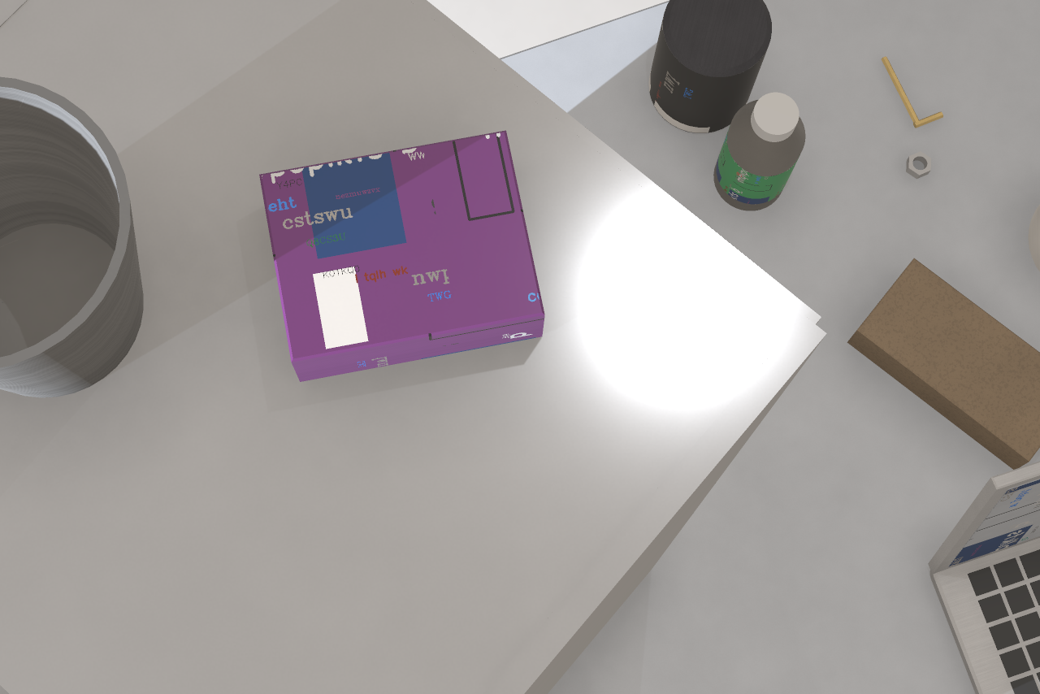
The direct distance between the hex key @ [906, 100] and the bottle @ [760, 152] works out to 17.3cm.
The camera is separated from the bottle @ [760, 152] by 114.9cm.
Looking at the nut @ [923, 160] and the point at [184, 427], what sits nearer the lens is the point at [184, 427].
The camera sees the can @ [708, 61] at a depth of 115.0cm.
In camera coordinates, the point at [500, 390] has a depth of 56.6cm.
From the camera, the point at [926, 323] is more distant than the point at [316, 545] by 63.3cm.
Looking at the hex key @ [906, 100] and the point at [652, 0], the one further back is the point at [652, 0].
